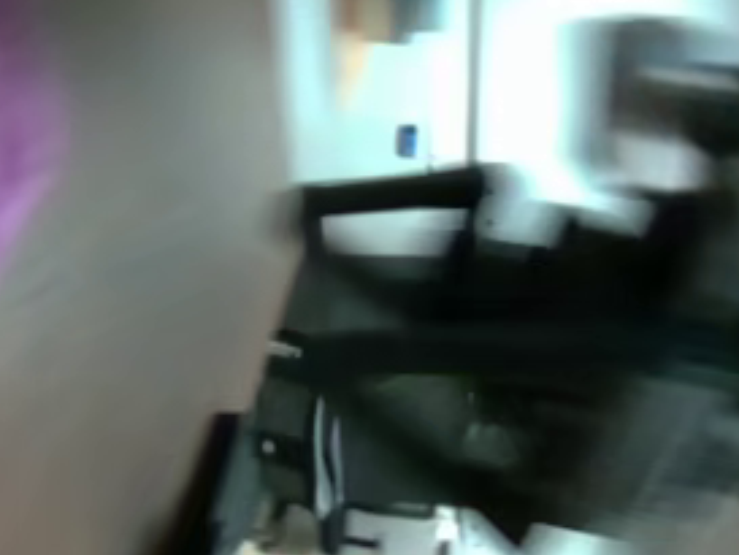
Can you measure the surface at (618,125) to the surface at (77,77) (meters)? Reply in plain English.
The segment joining the surface at (618,125) and the surface at (77,77) has a length of 0.231 m.
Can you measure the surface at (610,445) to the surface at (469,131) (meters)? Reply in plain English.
The segment joining the surface at (610,445) and the surface at (469,131) has a length of 3.437 m.
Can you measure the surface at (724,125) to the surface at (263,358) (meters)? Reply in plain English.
The segment joining the surface at (724,125) and the surface at (263,358) has a length of 0.567 m.
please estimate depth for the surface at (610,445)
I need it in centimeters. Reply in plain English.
In this image, the depth of the surface at (610,445) is roughly 21.4 cm.
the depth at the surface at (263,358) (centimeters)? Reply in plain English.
Looking through the camera, the surface at (263,358) is about 76.2 cm away.
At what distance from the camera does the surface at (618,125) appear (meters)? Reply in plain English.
The surface at (618,125) sits 0.247 m from the camera.
